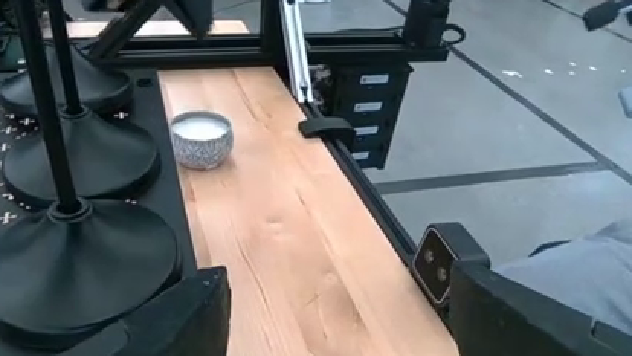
- depth at the spot at (196, 236) (meters): 0.4
- proximity winner the spot at (623, 81) vs the spot at (458, 170): spot at (458, 170)
- distance the spot at (196, 236) to the spot at (536, 208) (meters): 1.9
- viewer distance to the spot at (579, 49) (meters): 3.8
- depth of the spot at (449, 107) (meters): 2.7
- the spot at (579, 49) distance from the spot at (623, 81) (meters): 0.5
- the spot at (536, 208) z distance from camera (meters): 2.1
- est. distance the spot at (458, 170) to the spot at (449, 107) (meters): 0.6
